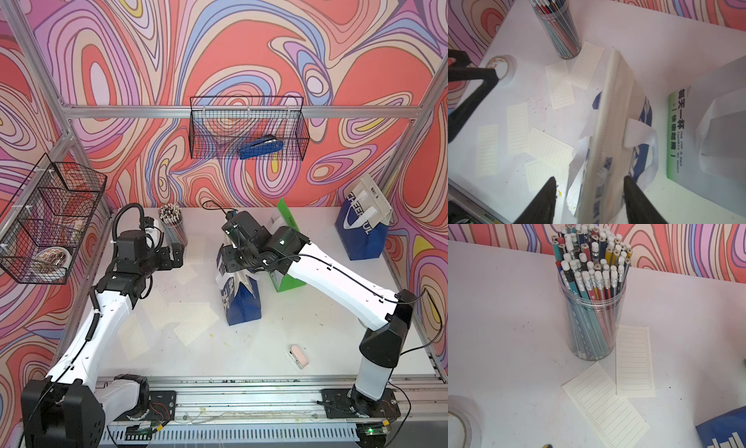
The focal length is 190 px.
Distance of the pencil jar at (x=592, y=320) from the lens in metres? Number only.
0.265
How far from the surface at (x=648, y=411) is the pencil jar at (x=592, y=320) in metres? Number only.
0.172
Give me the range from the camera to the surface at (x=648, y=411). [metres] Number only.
0.312
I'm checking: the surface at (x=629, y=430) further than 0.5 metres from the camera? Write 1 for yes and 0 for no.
0
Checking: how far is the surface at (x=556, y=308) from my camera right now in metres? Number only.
0.411
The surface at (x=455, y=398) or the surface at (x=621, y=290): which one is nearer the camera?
surface at (x=621, y=290)
